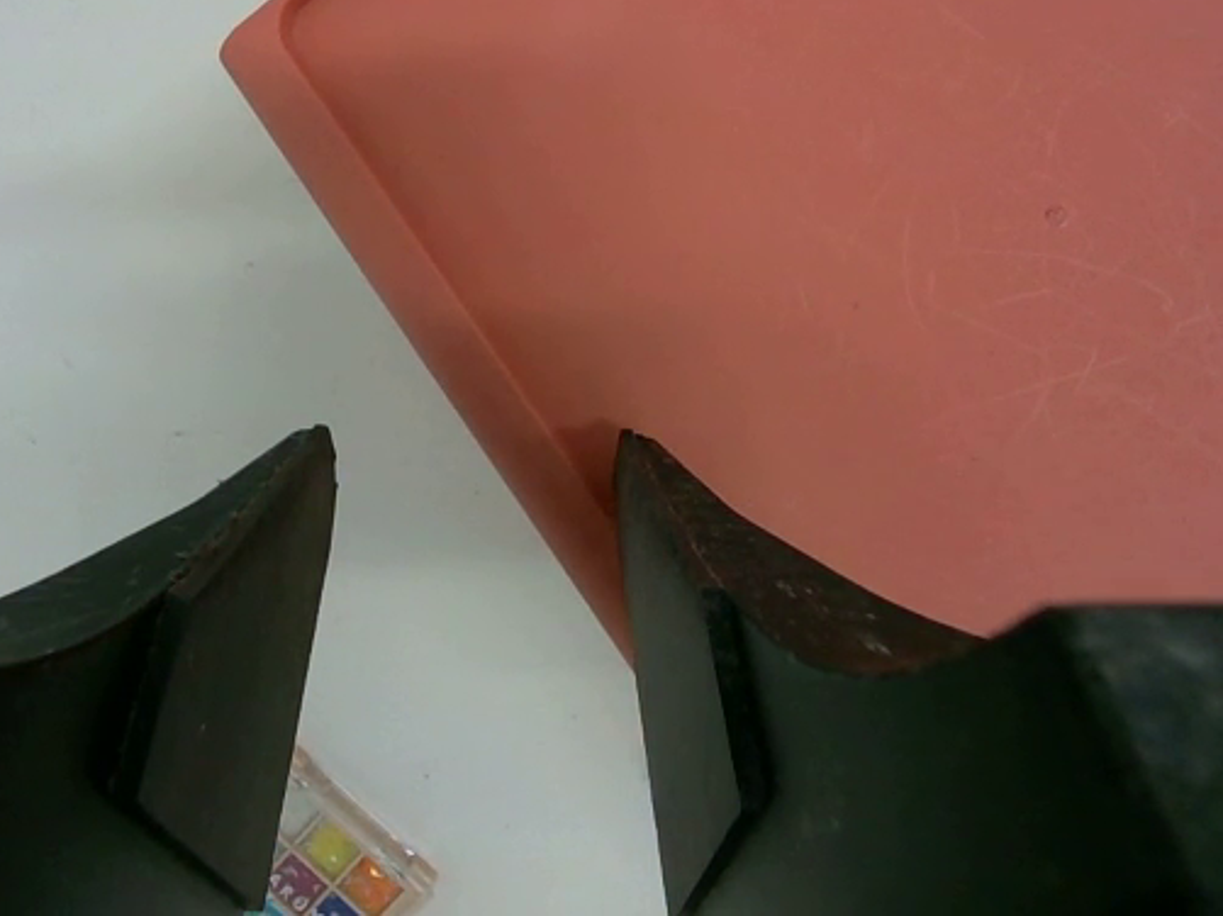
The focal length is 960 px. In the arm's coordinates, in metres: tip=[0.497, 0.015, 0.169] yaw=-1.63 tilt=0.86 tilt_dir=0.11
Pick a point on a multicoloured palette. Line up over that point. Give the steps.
Multicoloured palette: at (349, 868)
Where the gripper would land: (484, 444)
Offset right in the image ≈ -0.082 m
Offset up in the image ≈ -0.169 m
Image right, in the arm's axes = (cos(yaw), sin(yaw)) = (cos(-1.63), sin(-1.63)) = (-0.059, -0.998)
Image up, in the arm's axes = (-sin(yaw), cos(yaw)) = (0.998, -0.059)
Move = offset right × image right + offset up × image up = -0.082 × (-0.059, -0.998) + (-0.169) × (0.998, -0.059) = (-0.164, 0.092) m
Goal = tip + move = (0.497, 0.015) + (-0.164, 0.092) = (0.333, 0.107) m
Distance to move = √((-0.164)² + 0.092²) = 0.188 m
Lined up before moving (within 0.02 m)? 0.188 ≥ 0.02, so no
